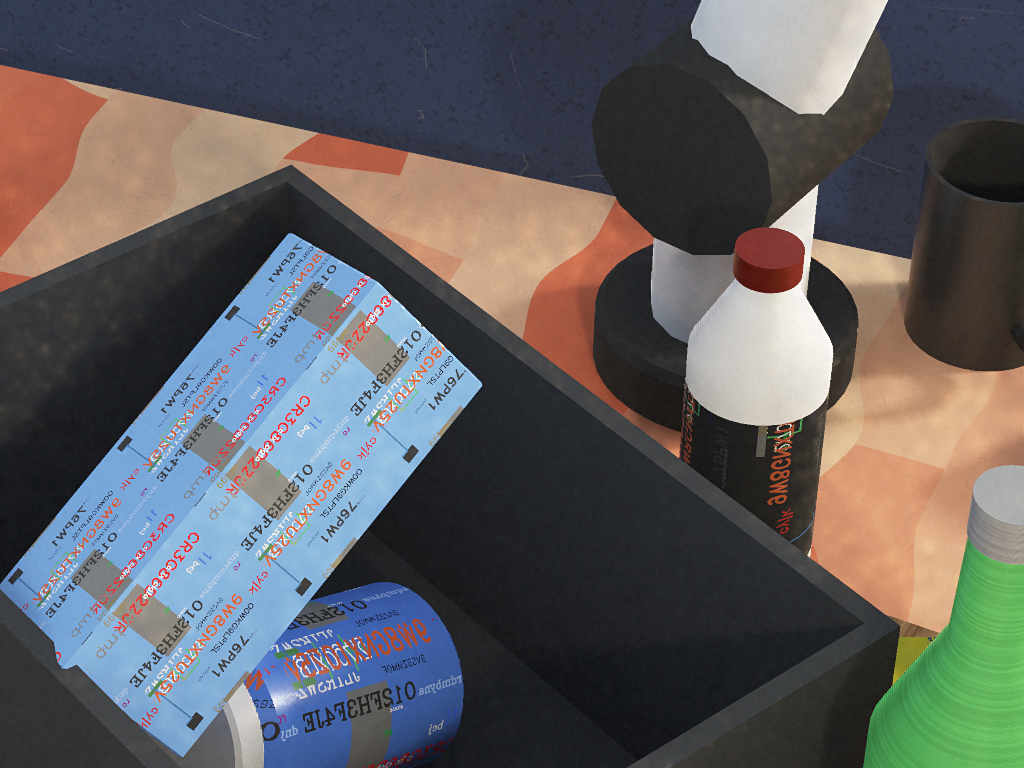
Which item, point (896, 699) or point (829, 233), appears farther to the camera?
point (829, 233)

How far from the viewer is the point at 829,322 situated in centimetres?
149.1

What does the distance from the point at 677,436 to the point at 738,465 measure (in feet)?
0.480

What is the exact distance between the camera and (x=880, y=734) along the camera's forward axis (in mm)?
1051

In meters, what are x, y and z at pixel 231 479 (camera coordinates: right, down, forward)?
(-0.103, 0.035, 1.113)

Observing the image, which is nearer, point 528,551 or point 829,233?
point 528,551

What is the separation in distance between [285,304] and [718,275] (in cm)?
34.9

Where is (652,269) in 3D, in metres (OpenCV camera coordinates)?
(0.069, -0.056, 1.491)

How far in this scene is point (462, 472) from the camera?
1.320 meters

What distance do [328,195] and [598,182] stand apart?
495mm

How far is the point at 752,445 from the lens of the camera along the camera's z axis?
4.336 feet

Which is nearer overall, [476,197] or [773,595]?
[773,595]

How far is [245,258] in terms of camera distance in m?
1.347

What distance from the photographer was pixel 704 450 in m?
1.336

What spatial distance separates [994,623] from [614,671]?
309 mm

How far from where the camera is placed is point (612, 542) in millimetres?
1245

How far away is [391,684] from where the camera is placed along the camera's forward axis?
48.39 inches
